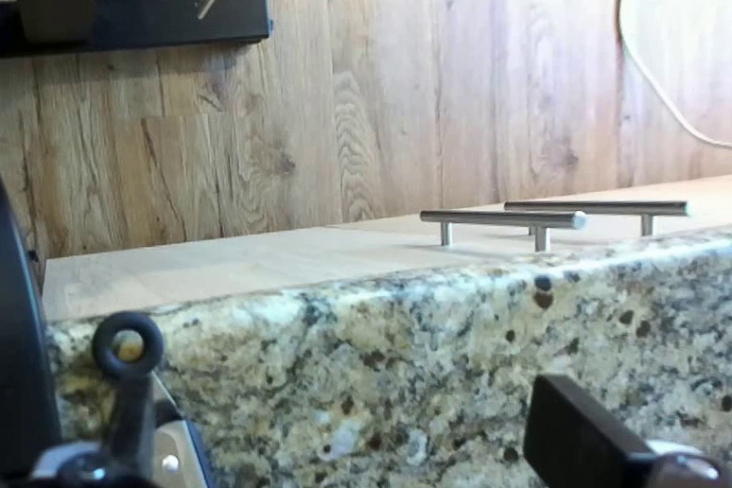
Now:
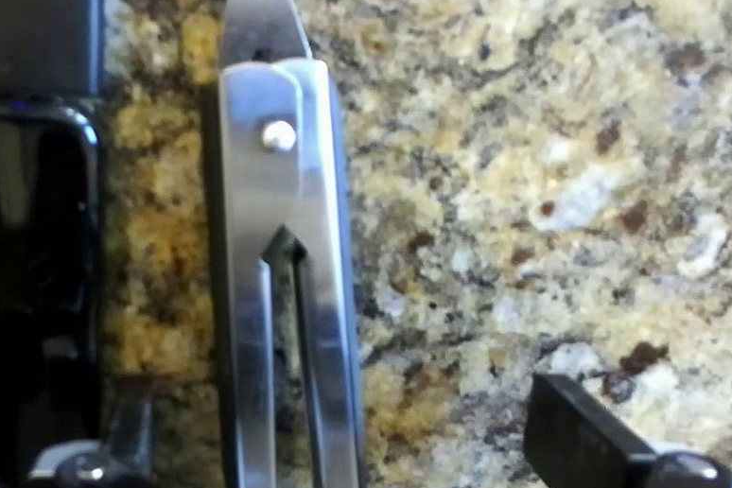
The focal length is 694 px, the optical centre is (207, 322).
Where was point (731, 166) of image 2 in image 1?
[416, 404]
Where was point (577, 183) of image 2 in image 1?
[338, 431]
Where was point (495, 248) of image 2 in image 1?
[304, 476]
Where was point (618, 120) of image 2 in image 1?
[350, 395]
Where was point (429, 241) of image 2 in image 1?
[267, 482]
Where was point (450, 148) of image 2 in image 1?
[264, 430]
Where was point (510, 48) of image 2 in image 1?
[282, 374]
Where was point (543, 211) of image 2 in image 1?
[325, 450]
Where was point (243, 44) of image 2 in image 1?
[137, 410]
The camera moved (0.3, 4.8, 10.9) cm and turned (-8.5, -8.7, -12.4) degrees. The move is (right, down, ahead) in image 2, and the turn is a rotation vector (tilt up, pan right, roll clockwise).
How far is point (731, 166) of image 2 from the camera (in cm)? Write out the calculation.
In image 1: (416, 404)
Lens distortion: small
With the camera's turn undone = (416, 404) rotated by (8.5, 8.7, 12.4) degrees = (521, 360)
Disparity in x = 521 - 731 = -210 px
Pixels from centre = 521 - 207 = 314 px
Depth = (focal length * move right - pixels from centre * move ahead) / disparity = (694 * 0.3 - 314 * 10.9) / (-210) = (208.2 - 3422.6) / (-210) = -3214.4 / (-210) = 15.3 cm
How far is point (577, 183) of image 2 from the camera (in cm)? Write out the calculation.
In image 1: (338, 431)
Lens distortion: small
With the camera's turn undone = (338, 431) rotated by (8.5, 8.7, 12.4) degrees = (431, 368)
Disparity in y = 368 - 183 = 185 px
Pixels from centre = 368 - 322 = 46 px
Depth = (focal length * move down - pixels from centre * move ahead) / disparity = (694 * 4.8 - 46 * 10.9) / 185 = (3331.2 - 501.4) / 185 = 2829.8 / 185 = 15.3 cm
